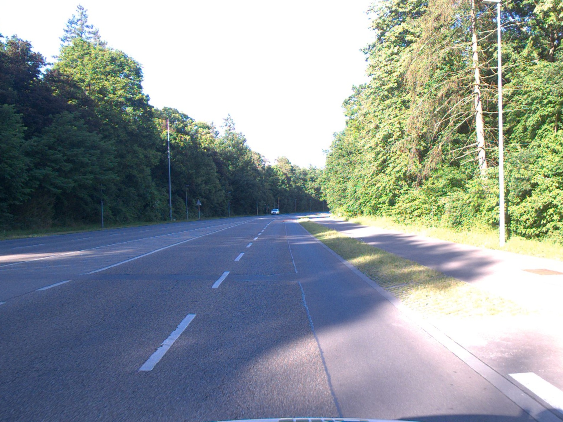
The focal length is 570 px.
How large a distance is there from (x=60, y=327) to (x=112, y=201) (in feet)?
176

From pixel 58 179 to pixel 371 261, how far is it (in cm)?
3221

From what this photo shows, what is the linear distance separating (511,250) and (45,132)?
36117 millimetres

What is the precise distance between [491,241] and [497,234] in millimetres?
1932

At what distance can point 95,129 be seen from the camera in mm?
53900

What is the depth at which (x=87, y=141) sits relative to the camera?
4646cm

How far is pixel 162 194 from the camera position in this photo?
257 feet

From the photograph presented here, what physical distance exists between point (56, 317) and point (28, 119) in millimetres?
39862

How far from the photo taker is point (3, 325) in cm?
777

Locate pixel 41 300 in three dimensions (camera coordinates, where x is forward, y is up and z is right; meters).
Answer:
(9.74, -1.45, -4.07)

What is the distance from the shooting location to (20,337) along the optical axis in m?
6.86

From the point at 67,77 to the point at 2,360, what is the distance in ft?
171

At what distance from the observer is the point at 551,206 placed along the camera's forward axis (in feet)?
61.0

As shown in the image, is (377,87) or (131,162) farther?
(131,162)

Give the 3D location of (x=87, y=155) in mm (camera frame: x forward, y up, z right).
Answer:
(45751, 4237, -15515)

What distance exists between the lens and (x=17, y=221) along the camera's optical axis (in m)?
42.4

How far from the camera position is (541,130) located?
29469 mm

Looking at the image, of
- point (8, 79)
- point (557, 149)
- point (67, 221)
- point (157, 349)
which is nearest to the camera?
point (157, 349)

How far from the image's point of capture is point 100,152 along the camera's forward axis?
47.6 meters

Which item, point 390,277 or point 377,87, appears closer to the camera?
point 390,277

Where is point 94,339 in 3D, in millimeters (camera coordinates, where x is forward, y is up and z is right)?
(6840, -1457, -2235)

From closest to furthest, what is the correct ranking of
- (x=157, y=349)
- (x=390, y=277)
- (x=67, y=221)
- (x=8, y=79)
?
(x=157, y=349) < (x=390, y=277) < (x=8, y=79) < (x=67, y=221)

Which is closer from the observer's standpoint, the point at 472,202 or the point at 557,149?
the point at 557,149
